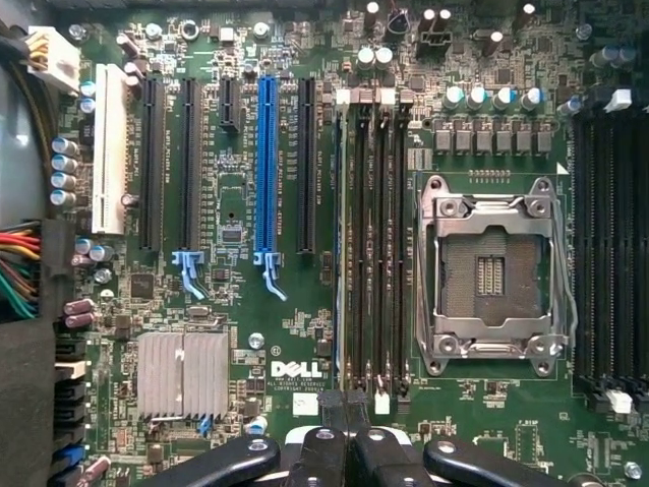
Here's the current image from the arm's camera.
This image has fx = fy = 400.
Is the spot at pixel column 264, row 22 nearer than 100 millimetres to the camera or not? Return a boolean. False
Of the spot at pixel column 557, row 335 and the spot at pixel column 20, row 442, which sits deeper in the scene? The spot at pixel column 557, row 335.
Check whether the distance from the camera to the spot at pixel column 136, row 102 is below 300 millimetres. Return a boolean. True
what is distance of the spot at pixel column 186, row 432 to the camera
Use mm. Approx. 211 millimetres.
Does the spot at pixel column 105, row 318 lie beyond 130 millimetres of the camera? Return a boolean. True
